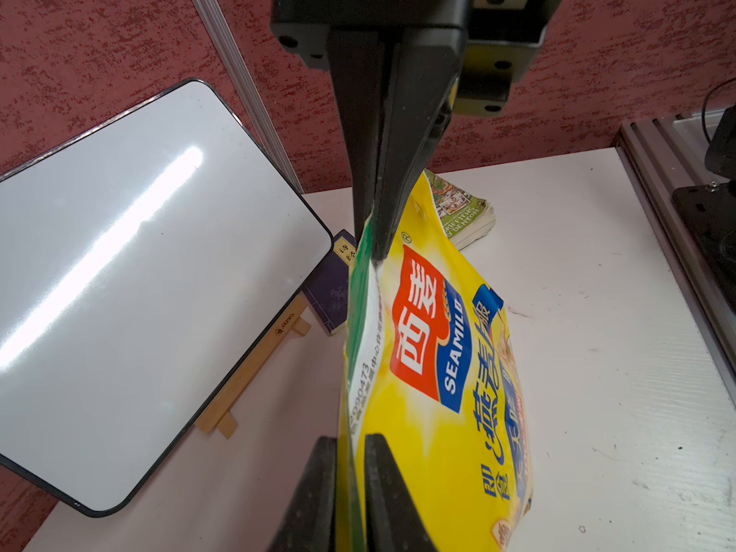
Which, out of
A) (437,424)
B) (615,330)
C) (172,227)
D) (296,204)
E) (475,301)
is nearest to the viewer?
(437,424)

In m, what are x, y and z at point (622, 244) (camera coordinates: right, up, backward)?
(0.322, 0.038, -0.413)

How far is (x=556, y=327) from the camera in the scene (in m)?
0.362

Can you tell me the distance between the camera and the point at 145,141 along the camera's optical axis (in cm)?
36.1

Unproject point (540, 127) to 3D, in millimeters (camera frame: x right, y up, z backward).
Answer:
(333, 271, -622)

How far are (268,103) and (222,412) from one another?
661 millimetres

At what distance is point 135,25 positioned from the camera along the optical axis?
1.619 ft

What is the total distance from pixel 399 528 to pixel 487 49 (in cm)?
15.1

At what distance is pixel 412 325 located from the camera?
150 mm

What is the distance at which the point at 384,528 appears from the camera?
6.2cm

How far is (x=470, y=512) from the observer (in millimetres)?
143

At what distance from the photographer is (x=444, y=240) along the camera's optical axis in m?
0.199

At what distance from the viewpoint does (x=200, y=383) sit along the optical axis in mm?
361

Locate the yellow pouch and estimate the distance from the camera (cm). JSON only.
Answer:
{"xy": [437, 382], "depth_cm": 15.2}

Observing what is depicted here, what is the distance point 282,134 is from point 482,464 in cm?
80.3

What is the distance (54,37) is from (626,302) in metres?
0.789

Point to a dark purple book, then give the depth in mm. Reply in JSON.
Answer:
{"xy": [329, 286], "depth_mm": 506}

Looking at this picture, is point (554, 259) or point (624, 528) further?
point (554, 259)

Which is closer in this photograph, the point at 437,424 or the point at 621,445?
the point at 437,424
